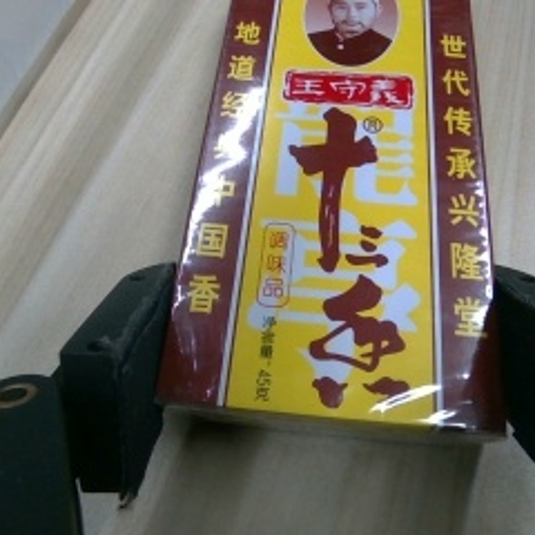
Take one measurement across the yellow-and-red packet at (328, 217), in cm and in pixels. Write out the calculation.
Real span ≈ 5.4 cm
Endpoints: (190, 217), (487, 217)
Apparent span = 487 - 190 = 297 px
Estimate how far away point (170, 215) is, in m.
0.123
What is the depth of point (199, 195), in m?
0.091
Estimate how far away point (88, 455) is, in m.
0.069
